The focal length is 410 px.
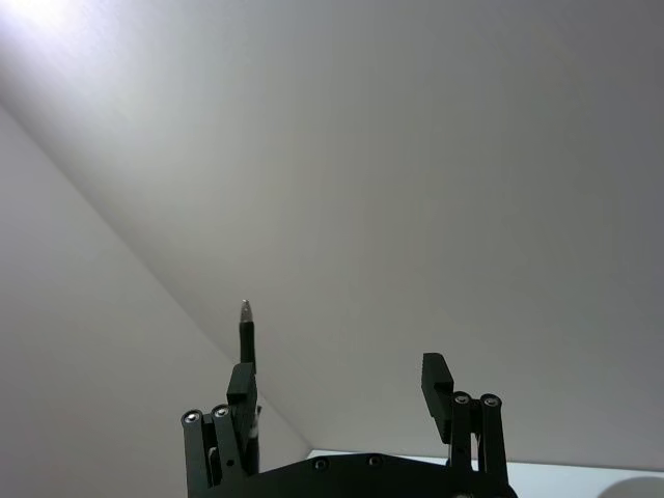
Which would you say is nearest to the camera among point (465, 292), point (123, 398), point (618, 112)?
point (618, 112)

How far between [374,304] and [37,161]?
71.3 cm

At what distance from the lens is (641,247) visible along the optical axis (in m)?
0.29

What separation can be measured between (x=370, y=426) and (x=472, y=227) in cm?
47.4

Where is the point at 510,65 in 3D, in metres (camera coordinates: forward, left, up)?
(0.275, -0.122, 0.125)

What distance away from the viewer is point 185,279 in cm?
76.3

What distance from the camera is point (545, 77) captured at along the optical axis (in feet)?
0.88

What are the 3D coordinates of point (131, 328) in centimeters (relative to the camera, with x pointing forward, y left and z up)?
(79.4, 38.9, -15.4)

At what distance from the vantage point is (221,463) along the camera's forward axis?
0.13m

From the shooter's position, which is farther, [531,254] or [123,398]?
[123,398]

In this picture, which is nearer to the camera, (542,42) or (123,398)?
(542,42)

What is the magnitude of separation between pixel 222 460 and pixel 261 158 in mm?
377

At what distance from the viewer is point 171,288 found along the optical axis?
827mm

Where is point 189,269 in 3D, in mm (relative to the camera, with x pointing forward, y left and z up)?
(727, 252, -35)

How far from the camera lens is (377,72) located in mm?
329

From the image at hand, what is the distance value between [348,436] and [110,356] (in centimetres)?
47.1

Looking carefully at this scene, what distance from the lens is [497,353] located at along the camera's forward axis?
431 millimetres

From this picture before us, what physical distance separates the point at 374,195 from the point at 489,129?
12.9 cm

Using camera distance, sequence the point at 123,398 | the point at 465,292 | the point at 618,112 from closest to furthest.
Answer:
1. the point at 618,112
2. the point at 465,292
3. the point at 123,398

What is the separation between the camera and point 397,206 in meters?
0.39

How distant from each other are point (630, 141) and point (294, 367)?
0.60 meters

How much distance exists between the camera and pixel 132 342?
78.9cm

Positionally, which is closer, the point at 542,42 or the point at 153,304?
the point at 542,42
